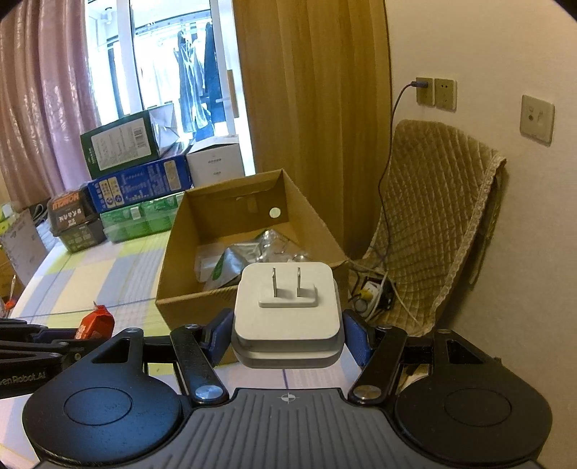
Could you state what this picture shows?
The picture shows a black gripper holding a white pronged device in a room with a box-laden table, a covered chair and a bright window.
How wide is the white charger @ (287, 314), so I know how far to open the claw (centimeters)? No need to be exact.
5 centimeters.
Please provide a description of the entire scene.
A black gripper holds a white, rounded-square device with two metal prongs in front of a table covered with a pale checked cloth. On the table are an open cardboard box containing plastic-wrapped items and several other boxes stacked near a window. A chair draped with a beige patterned cover stands to the right, beside a wall with outlets and a cable plugged in.
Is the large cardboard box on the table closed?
No, it is open.
